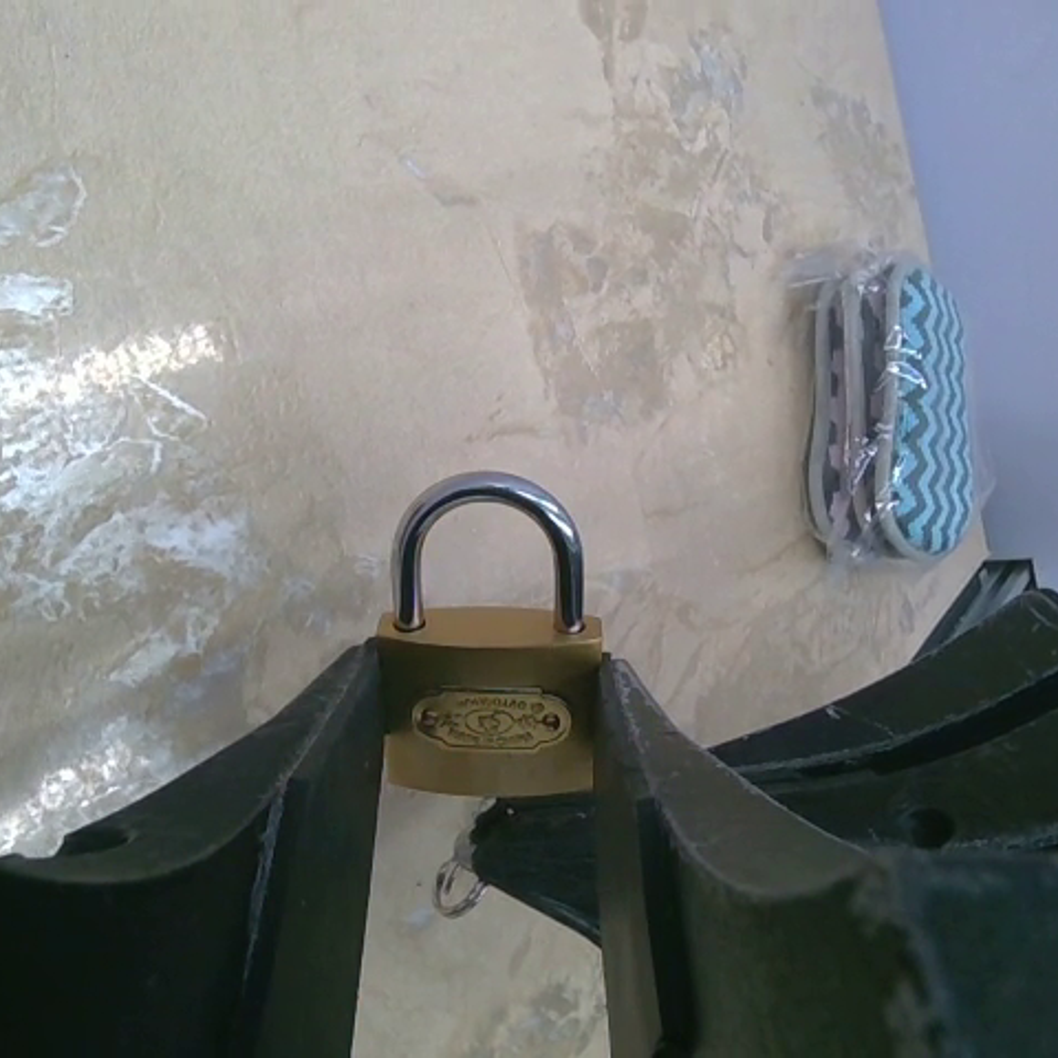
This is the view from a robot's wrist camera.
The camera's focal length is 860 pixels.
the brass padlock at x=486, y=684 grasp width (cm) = 3.7
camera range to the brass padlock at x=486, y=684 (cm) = 14.1
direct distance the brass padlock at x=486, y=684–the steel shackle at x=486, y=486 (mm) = 33
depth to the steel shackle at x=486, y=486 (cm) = 13.5
